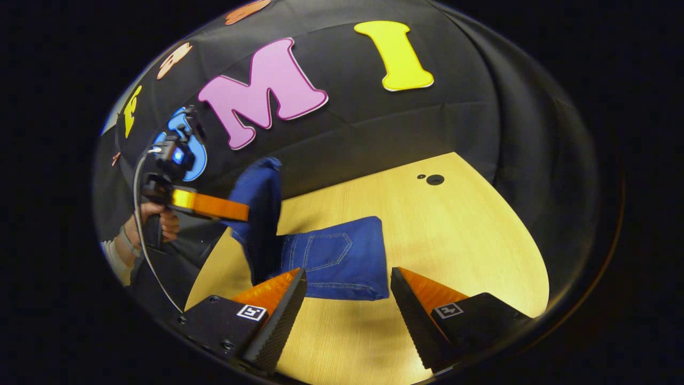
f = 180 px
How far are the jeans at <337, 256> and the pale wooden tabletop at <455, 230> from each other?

25.7 centimetres

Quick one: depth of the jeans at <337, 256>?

34.5 centimetres

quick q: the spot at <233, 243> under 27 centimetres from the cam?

no

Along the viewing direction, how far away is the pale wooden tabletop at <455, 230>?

29.4 centimetres

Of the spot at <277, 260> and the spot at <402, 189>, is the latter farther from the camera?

yes

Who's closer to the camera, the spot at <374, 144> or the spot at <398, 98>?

the spot at <398, 98>

